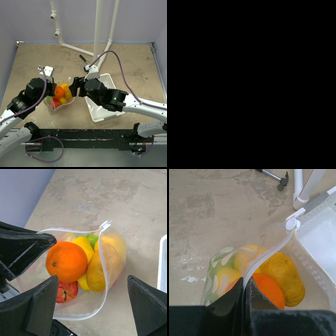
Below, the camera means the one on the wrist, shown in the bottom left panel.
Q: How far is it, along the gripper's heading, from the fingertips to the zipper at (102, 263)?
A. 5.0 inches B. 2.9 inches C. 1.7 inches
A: B.
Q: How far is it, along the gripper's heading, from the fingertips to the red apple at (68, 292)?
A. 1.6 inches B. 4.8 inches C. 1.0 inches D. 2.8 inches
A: D.
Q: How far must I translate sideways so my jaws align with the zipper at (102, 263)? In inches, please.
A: right by 0.6 inches
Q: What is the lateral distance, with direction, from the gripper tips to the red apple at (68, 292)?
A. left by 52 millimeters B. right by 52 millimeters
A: A.
